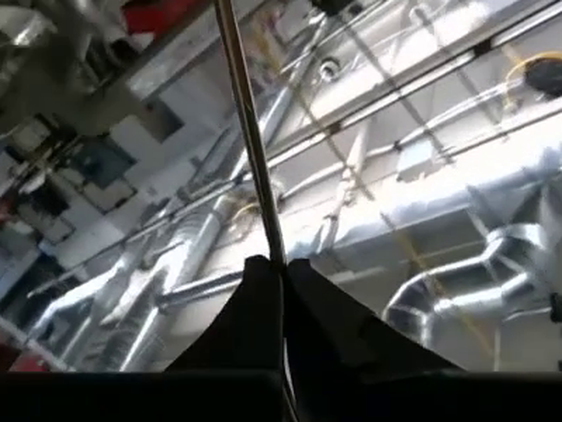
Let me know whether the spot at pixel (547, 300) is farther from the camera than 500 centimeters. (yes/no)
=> no
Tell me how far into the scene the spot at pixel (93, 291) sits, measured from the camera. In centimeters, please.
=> about 462.1 centimeters
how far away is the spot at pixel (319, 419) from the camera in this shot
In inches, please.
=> about 2.9 inches
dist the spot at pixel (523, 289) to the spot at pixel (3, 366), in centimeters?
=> about 245.3 centimeters
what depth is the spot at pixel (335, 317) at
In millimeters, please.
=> about 75 millimeters
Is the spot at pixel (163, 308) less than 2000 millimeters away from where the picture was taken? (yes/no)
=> no
